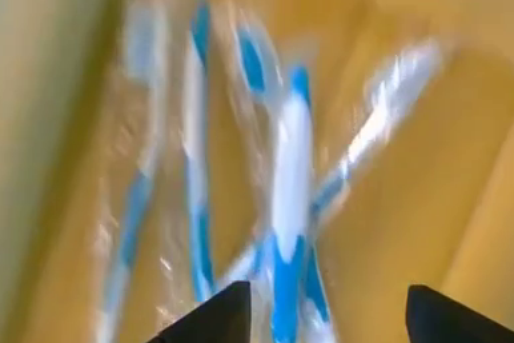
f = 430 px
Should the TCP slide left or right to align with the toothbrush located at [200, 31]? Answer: Should be left.
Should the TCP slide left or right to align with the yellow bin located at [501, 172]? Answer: Should be right.
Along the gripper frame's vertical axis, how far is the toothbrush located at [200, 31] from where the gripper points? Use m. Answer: The gripper should go 0.07m up.
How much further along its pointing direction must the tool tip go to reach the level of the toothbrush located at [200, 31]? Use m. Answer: Approximately 0.08m.
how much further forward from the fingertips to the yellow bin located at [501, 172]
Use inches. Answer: It's 3in.
